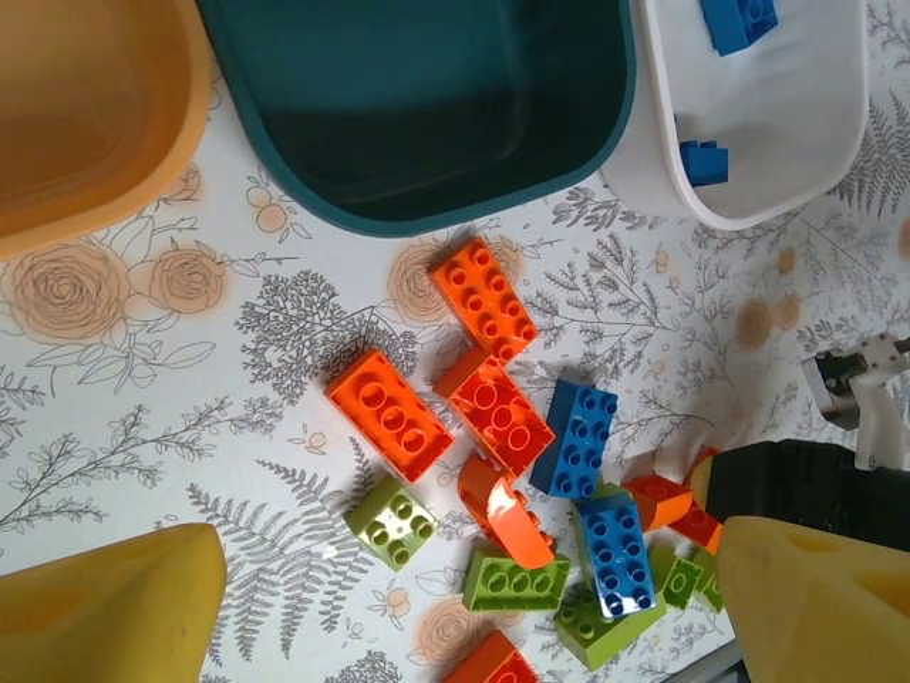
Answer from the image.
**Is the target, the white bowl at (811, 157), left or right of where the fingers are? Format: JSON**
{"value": "right"}

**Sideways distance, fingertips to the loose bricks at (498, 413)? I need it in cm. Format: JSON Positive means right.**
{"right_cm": 1.7}

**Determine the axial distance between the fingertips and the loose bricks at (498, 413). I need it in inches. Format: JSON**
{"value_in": 6.8}

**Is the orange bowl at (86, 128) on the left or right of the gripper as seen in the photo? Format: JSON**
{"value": "left"}

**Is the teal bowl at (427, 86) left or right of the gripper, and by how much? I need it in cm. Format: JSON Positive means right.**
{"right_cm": -1.8}

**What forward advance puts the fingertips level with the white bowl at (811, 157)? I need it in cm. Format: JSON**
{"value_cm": 27.0}

